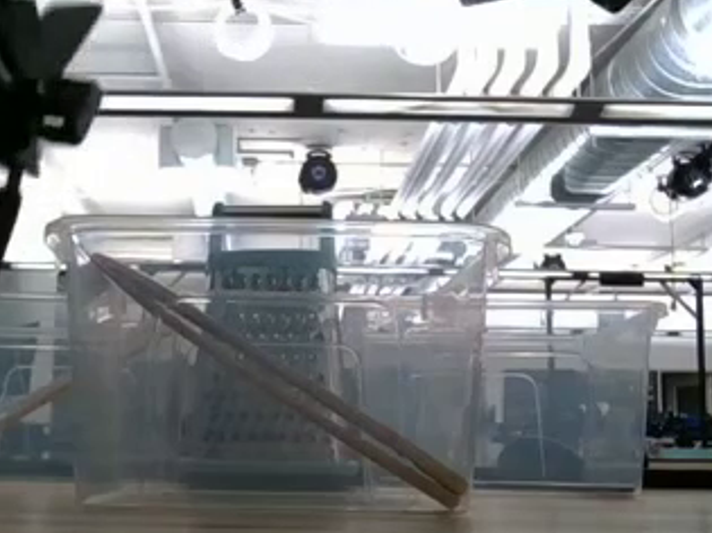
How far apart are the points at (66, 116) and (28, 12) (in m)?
0.105
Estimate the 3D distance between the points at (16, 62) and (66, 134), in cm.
7.8
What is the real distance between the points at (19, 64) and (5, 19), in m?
0.031
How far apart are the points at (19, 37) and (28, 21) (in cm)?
2.1
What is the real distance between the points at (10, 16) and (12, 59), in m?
0.030
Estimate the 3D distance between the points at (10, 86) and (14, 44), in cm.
3.1
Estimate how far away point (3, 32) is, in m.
0.536
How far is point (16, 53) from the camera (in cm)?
55.2
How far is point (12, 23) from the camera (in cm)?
54.8
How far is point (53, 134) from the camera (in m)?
0.537
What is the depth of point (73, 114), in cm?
53.1
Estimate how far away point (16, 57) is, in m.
0.553
